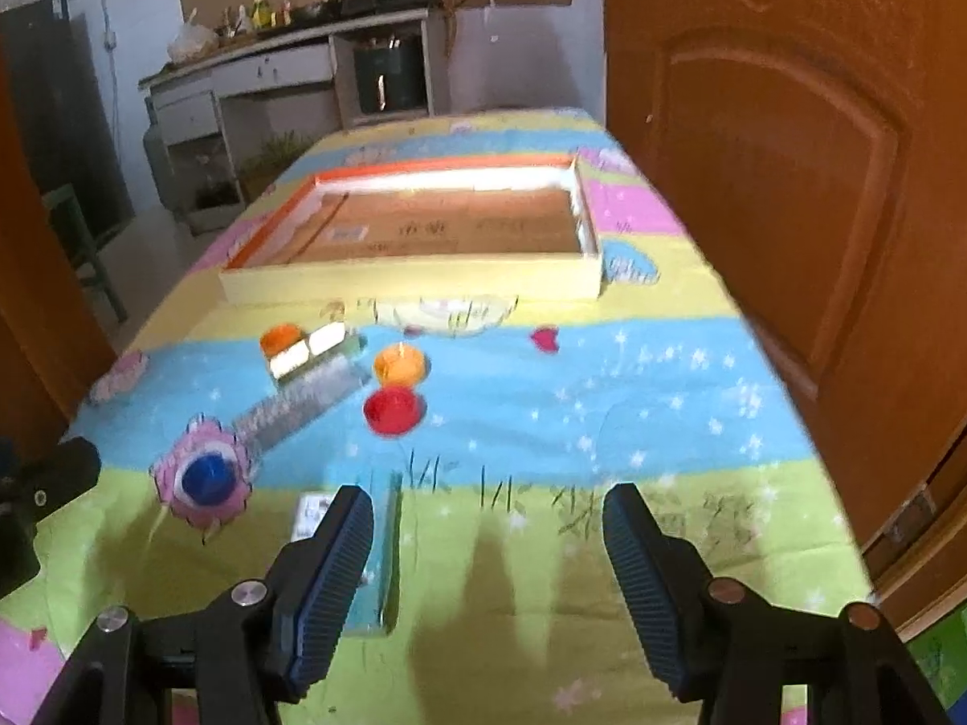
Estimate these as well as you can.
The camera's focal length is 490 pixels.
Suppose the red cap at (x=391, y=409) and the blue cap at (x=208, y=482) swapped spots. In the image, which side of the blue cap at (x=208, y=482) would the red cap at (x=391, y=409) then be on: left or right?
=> Left.
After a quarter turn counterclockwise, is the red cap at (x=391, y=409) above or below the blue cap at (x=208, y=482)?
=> Above.
